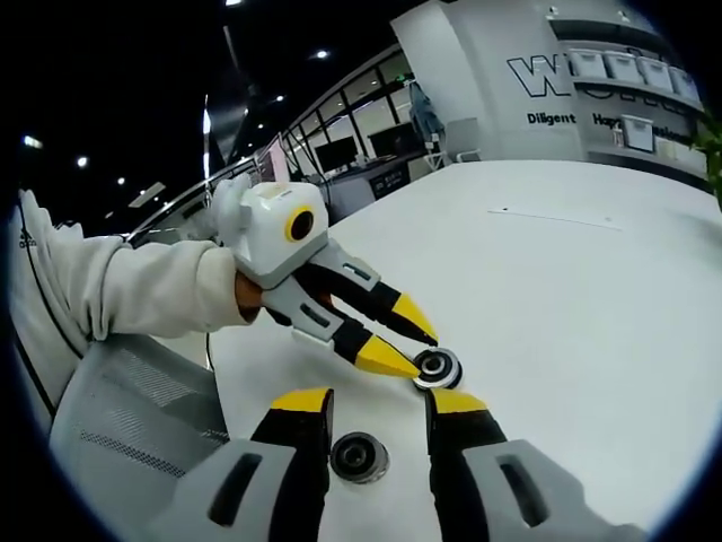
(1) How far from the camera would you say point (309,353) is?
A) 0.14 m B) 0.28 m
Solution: B) 0.28 m
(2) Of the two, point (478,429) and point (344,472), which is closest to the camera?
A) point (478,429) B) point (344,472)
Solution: A) point (478,429)
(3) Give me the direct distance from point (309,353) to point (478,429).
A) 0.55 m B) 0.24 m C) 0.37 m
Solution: B) 0.24 m
